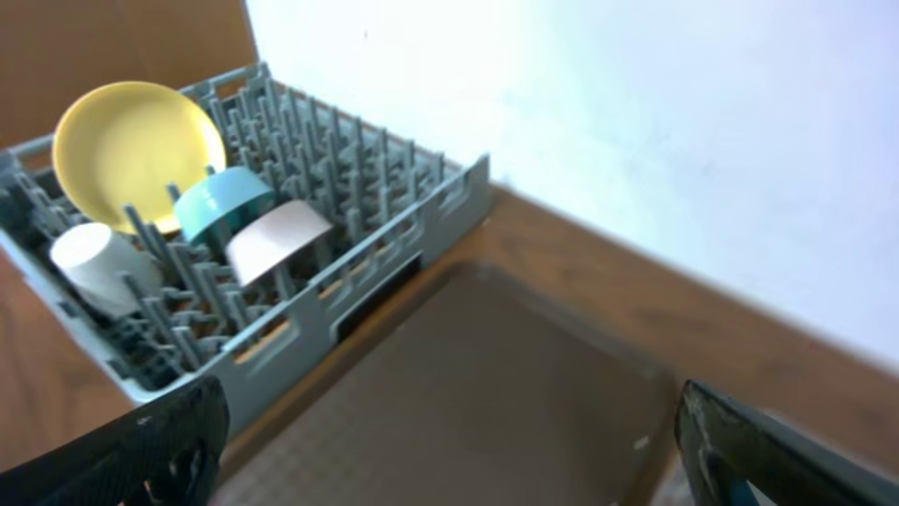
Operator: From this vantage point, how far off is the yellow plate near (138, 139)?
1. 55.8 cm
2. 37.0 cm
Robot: 1
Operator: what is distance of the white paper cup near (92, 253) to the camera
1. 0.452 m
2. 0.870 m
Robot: 1
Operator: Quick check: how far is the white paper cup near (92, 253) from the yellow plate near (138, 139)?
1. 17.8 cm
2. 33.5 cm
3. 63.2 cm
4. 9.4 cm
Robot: 1
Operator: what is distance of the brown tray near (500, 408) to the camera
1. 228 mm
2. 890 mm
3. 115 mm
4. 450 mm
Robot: 4
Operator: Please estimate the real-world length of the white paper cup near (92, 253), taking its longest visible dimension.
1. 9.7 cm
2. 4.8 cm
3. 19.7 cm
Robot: 1
